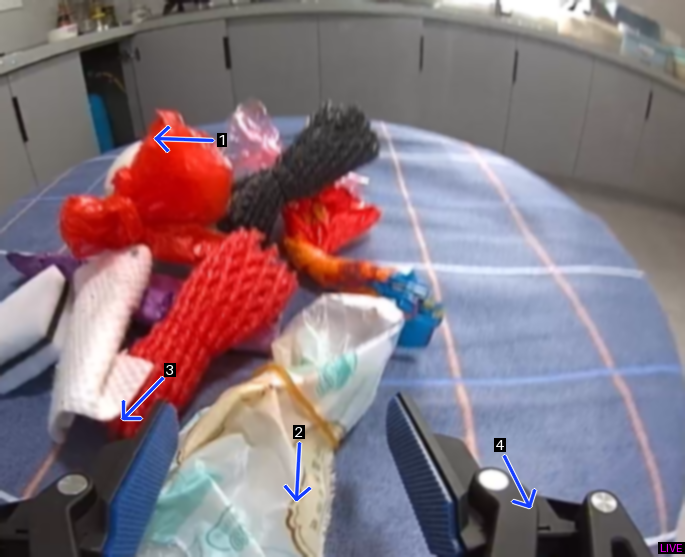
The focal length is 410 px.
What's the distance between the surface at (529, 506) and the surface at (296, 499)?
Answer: 6.7 cm
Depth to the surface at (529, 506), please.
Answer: 6.6 cm
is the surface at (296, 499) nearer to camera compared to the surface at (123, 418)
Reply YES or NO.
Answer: YES
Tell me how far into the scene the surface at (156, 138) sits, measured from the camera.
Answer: 18.2 cm
